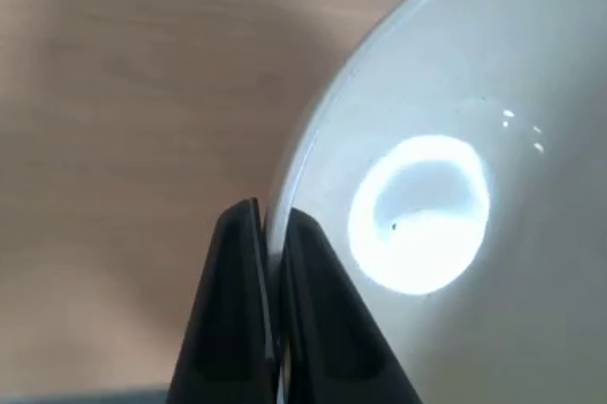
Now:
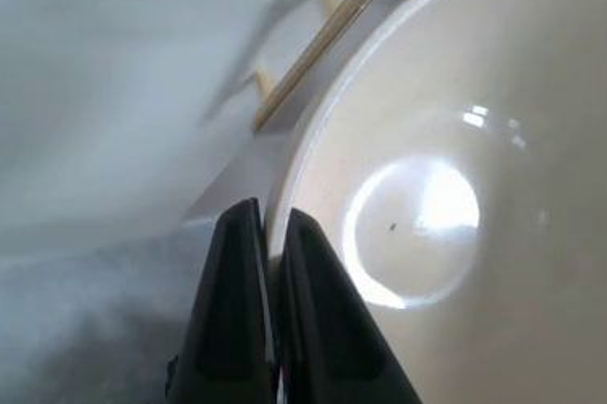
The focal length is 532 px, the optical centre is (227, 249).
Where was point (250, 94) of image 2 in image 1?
hidden
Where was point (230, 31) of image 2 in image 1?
hidden
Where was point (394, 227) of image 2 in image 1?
moved
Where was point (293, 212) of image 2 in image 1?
on the gripper
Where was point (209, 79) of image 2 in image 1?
hidden
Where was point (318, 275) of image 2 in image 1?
on the gripper
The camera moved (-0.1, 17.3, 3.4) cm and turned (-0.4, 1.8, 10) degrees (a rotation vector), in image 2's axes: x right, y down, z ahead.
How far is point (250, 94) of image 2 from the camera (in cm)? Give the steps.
Match in image 1: hidden, so can't triangulate
Depth by eye ≈ 37.2 cm
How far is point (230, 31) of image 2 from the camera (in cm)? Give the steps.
Match in image 1: hidden, so can't triangulate
Depth by eye ≈ 27.7 cm
